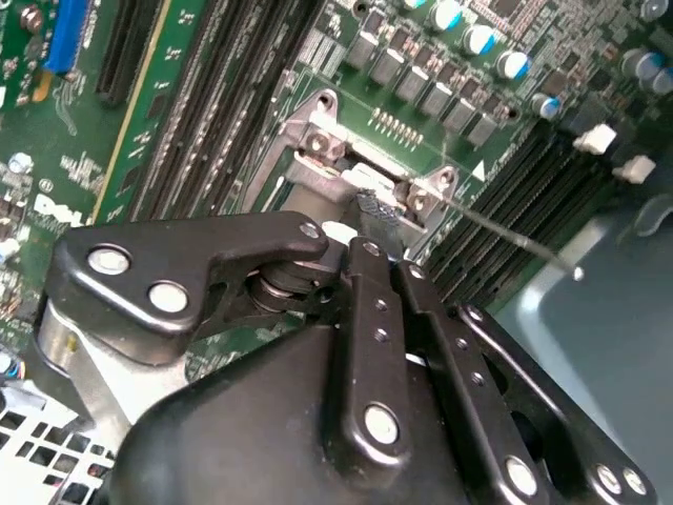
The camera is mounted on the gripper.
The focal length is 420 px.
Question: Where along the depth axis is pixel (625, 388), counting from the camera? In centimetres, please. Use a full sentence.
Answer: Pixel (625, 388) sits 13.4 centimetres from the camera.

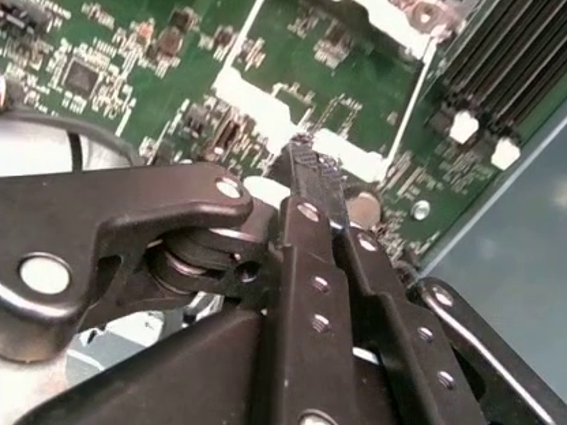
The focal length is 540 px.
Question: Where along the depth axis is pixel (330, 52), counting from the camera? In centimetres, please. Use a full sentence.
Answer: Pixel (330, 52) sits 20.1 centimetres from the camera.

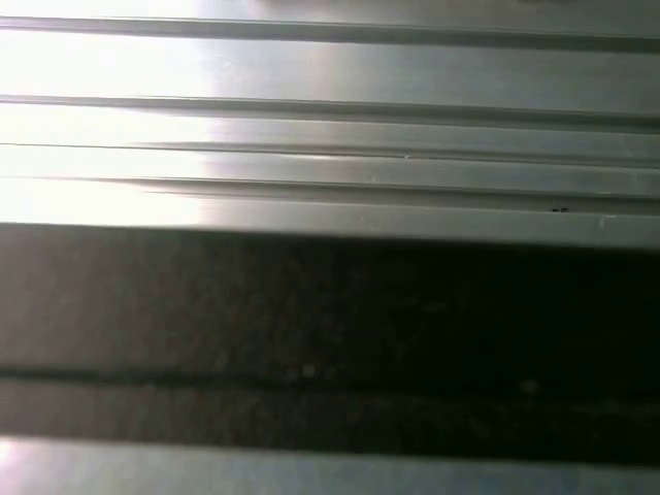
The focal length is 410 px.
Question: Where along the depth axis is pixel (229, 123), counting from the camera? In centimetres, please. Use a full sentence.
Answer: Pixel (229, 123) sits 20.0 centimetres from the camera.

